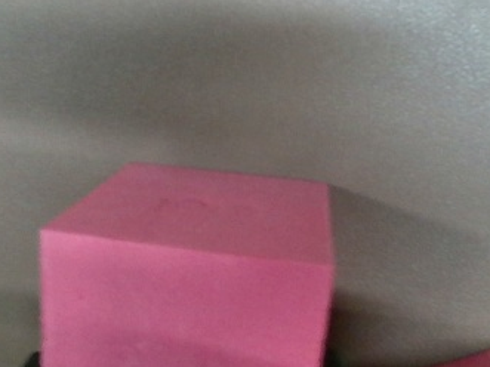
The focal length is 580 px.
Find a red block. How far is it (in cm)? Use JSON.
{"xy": [187, 278], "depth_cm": 10.5}
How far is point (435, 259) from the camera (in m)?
0.160
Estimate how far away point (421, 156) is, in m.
0.155
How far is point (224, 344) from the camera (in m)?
0.106
